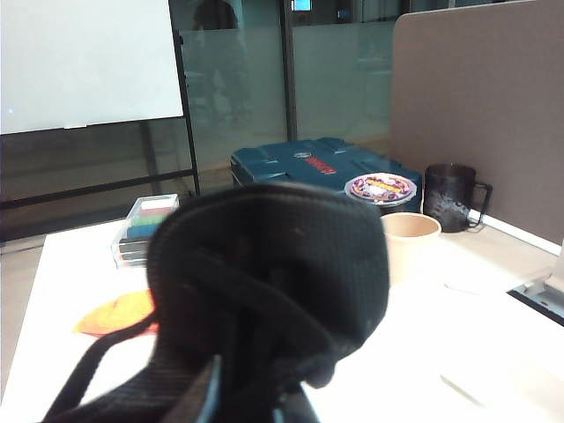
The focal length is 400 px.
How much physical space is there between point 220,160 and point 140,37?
36.98 inches

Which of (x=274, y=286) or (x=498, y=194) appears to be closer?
(x=274, y=286)

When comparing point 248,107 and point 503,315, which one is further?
point 248,107

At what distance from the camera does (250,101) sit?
264.5 cm

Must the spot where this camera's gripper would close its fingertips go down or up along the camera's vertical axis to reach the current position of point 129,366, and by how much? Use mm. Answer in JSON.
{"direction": "down", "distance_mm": 126}

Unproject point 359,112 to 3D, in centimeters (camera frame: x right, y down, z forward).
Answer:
(53.6, -72.8, 298.5)

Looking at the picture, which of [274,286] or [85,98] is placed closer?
[274,286]

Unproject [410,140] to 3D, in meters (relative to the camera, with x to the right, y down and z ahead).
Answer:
(0.237, -0.134, 0.775)

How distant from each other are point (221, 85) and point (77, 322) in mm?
2251

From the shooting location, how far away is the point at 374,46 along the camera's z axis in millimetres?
2838

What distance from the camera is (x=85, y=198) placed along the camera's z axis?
2311 millimetres

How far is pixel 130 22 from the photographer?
1.924m

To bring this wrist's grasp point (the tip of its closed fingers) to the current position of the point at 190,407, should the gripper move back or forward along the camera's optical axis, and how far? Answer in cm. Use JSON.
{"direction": "back", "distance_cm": 1.8}

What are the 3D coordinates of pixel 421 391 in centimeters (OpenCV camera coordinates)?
(12.4, 16.7, 37.1)

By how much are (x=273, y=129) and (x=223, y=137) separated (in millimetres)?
356

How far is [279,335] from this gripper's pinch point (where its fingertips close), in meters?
0.010

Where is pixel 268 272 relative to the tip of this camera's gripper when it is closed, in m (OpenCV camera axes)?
(0.004, -0.022, 0.001)

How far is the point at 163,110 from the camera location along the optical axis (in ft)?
7.017

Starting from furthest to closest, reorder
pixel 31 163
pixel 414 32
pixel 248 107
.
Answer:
pixel 248 107
pixel 31 163
pixel 414 32

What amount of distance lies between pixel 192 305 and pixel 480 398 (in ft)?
1.167

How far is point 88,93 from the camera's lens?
1.981 m

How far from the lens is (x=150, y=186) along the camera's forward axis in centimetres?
241.9

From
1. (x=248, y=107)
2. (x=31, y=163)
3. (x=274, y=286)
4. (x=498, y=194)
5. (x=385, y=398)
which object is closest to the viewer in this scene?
(x=274, y=286)

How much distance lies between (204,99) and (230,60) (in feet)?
0.941

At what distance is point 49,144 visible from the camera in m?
2.150

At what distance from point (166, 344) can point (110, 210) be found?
8.174 ft

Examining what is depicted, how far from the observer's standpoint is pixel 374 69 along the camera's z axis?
2.905 m
